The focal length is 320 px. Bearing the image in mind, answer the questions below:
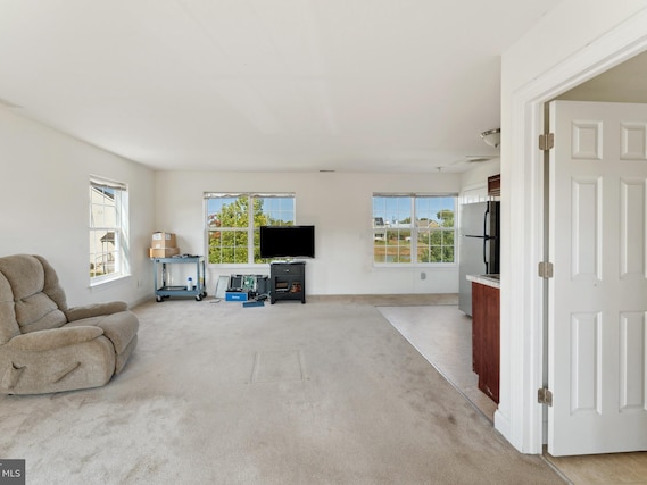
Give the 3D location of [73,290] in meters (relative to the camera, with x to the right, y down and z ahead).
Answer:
(-3.06, 0.58, 3.79)

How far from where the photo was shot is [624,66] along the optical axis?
1999mm

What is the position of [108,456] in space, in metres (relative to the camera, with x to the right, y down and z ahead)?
(-1.22, 1.21, 1.77)

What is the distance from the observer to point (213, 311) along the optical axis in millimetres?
5035

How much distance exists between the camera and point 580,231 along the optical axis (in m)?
1.84

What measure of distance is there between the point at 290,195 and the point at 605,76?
16.1ft

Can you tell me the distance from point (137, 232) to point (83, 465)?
14.1 ft

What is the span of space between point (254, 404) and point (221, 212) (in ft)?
14.9

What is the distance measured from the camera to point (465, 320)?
4725 millimetres

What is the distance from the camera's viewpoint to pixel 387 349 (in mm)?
3537

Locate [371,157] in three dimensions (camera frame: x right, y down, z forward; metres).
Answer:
(0.74, -1.33, 5.04)

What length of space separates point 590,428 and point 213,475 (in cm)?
209

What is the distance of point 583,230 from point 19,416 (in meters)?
3.76

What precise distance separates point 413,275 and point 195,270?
4322mm

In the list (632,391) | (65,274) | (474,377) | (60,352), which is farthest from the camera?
(65,274)

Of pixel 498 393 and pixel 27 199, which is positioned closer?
pixel 498 393

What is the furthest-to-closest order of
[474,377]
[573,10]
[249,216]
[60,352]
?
[249,216]
[474,377]
[60,352]
[573,10]

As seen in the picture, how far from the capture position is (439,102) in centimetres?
294

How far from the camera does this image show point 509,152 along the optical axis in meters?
2.00

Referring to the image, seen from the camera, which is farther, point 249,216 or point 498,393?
point 249,216

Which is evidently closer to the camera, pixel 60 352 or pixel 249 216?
pixel 60 352

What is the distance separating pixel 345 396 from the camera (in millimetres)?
2498

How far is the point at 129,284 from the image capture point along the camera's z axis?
507cm
